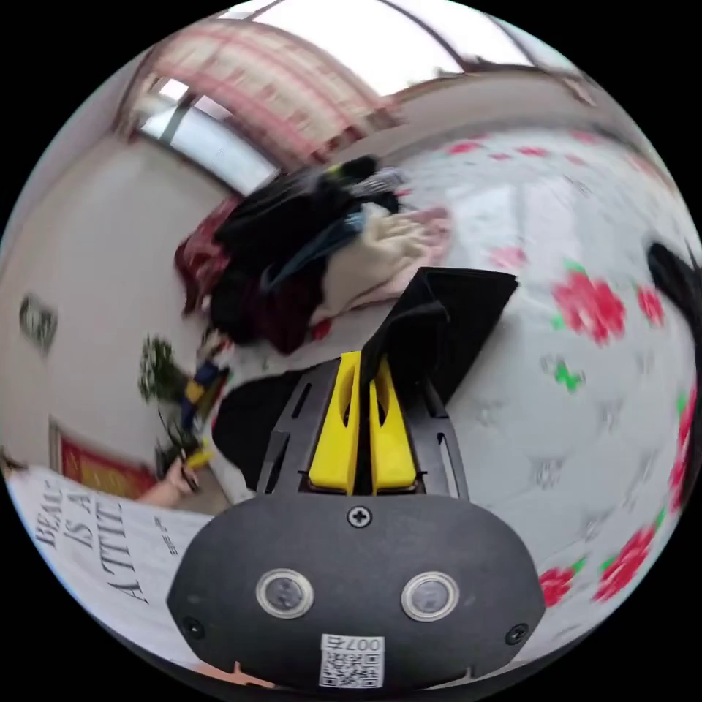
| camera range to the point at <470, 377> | 26 cm |
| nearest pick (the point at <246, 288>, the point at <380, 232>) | the point at <380, 232> |
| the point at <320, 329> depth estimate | 54 cm |
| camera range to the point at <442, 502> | 4 cm |
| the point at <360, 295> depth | 47 cm |
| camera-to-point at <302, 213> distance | 37 cm |
